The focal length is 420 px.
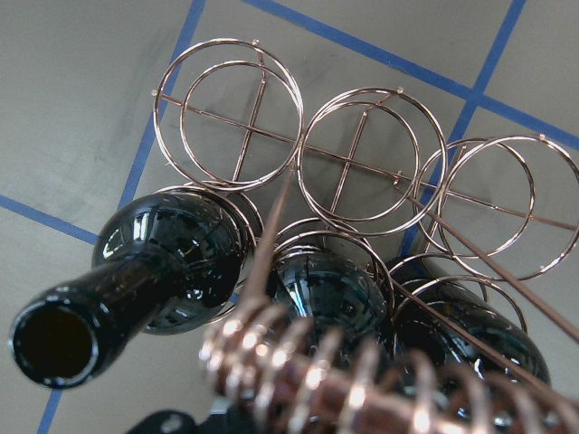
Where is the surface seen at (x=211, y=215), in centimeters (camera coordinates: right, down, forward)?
(-4.1, 0.1, 20.7)

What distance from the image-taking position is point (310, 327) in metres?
0.165

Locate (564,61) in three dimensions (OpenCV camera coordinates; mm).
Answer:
(218, -124, 336)

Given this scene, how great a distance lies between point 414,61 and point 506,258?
18.6cm

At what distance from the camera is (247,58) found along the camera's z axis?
0.344m

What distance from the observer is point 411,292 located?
0.867ft

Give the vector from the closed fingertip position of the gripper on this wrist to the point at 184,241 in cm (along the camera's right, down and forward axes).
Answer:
(-6.1, -4.7, 3.1)

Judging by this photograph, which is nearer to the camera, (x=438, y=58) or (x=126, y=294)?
(x=126, y=294)

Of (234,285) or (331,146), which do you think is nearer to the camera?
(234,285)

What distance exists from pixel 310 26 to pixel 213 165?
14.0 cm

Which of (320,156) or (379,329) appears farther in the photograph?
(320,156)

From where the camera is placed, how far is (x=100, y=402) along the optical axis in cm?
39.7

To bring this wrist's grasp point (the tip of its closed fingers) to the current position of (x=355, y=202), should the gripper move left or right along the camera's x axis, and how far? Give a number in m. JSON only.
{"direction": "right", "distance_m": 0.041}

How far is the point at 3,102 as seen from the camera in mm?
355

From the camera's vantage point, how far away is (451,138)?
0.348m

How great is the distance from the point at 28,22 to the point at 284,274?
32.2 cm

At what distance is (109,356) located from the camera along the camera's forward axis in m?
0.115

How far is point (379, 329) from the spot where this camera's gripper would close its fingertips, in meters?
0.037

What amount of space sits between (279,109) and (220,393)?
0.263 m

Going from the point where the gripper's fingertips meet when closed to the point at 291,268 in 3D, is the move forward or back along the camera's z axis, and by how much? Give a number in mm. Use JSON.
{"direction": "forward", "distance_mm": 38}

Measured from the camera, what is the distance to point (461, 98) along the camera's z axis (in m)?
0.343

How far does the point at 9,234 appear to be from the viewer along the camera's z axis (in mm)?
374

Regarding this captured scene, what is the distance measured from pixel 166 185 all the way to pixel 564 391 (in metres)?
0.403

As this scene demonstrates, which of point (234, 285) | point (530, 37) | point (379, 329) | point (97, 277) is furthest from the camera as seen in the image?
point (530, 37)

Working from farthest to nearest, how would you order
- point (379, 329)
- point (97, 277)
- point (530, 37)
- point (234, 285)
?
point (530, 37) → point (234, 285) → point (379, 329) → point (97, 277)

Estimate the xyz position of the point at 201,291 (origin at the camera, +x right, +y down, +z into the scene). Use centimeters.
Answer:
(-4.4, 3.6, 19.5)
